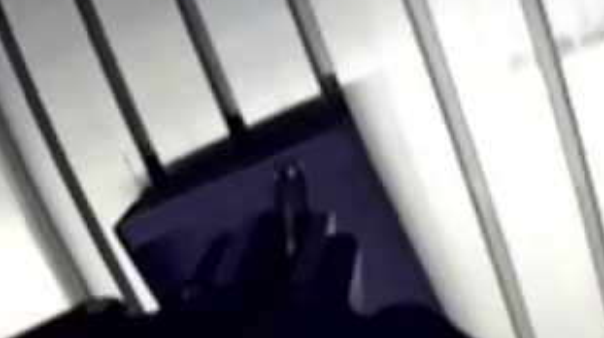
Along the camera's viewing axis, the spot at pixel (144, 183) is 15.0 inches out.
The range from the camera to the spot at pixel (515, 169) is 13.6 inches.
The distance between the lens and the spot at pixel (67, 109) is 14.6 inches.
